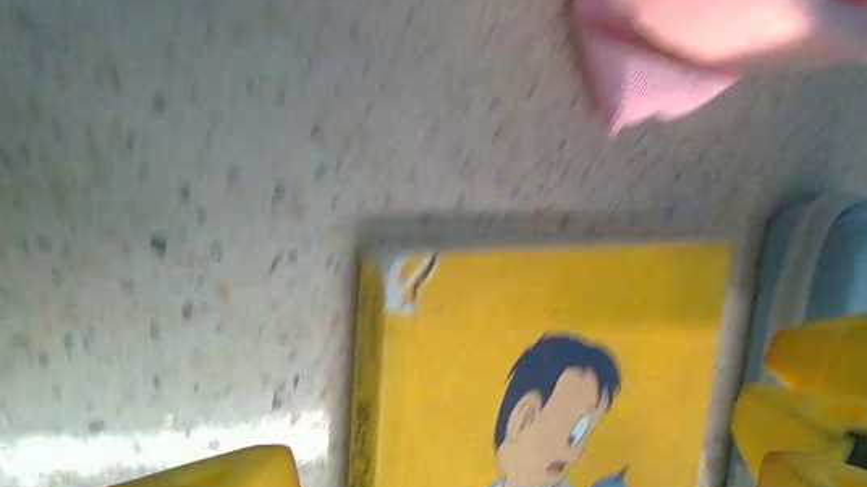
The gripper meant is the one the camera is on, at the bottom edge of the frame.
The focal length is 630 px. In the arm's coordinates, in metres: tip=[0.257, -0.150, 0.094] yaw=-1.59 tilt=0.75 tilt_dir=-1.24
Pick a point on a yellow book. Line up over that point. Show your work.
Yellow book: at (534, 382)
Where the gripper would land: (306, 331)
Offset right in the image ≈ 0.062 m
Offset up in the image ≈ -0.028 m
Image right, in the arm's axes = (cos(yaw), sin(yaw)) = (cos(-1.59), sin(-1.59)) = (-0.019, -1.000)
Image up, in the arm's axes = (-sin(yaw), cos(yaw)) = (1.000, -0.019)
Move = offset right * image right + offset up * image up = 0.062 * (-0.019, -1.000) + (-0.028) * (1.000, -0.019) = (-0.029, -0.061) m
Goal = tip + move = (0.257, -0.150) + (-0.029, -0.061) = (0.228, -0.211) m
Distance to move = sqrt((-0.029)^2 + (-0.061)^2) = 0.068 m
Already lined up (within 0.02 m)? 0.068 >= 0.02, so no
